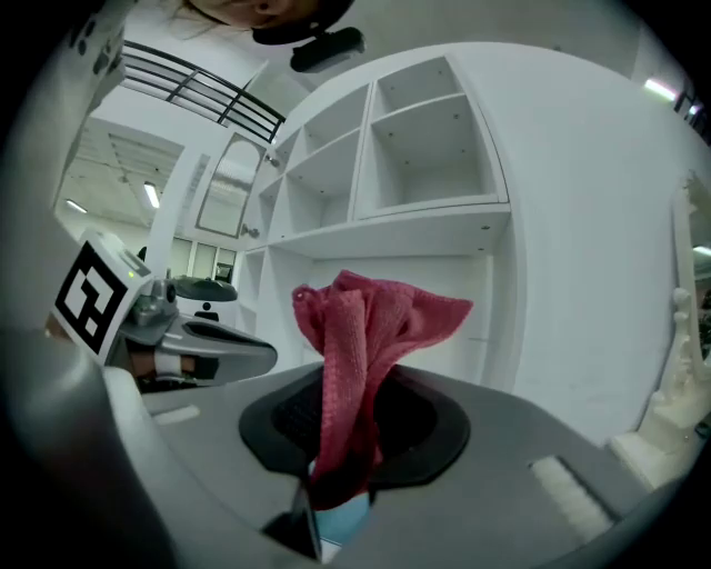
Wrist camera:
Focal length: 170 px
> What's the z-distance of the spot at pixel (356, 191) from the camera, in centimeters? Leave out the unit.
33
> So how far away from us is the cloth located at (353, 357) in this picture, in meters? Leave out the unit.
0.09
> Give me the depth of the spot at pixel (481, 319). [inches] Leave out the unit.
14
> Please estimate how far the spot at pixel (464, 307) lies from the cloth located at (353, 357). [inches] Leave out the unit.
3
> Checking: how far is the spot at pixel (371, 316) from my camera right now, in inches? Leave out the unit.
4
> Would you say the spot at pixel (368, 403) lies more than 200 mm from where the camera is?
No
